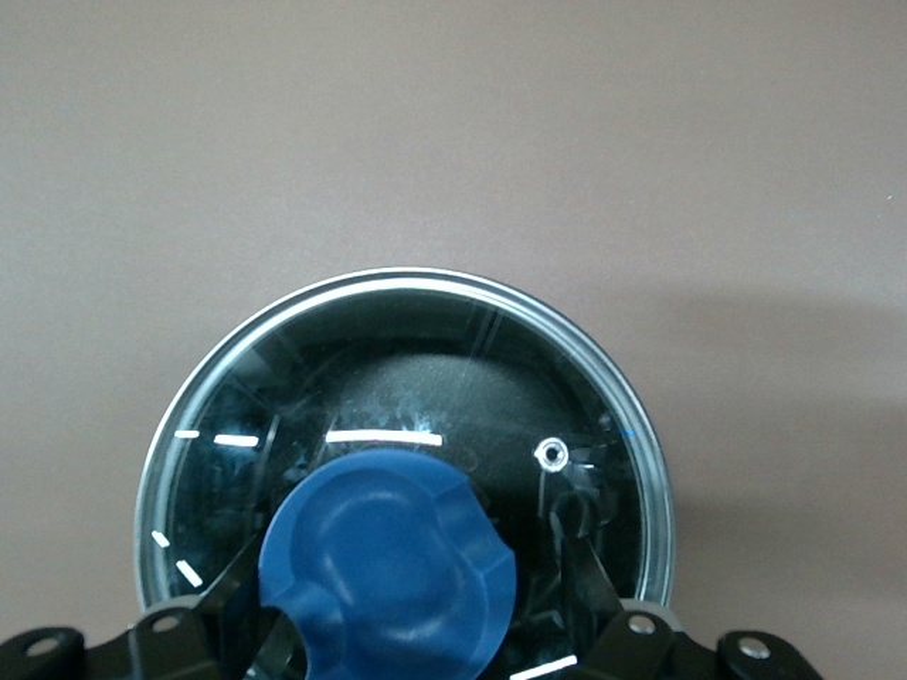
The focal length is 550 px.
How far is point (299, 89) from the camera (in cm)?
27.7
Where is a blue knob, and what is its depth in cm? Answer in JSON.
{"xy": [391, 560], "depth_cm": 13.4}
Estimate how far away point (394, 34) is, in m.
0.279
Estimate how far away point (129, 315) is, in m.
0.268
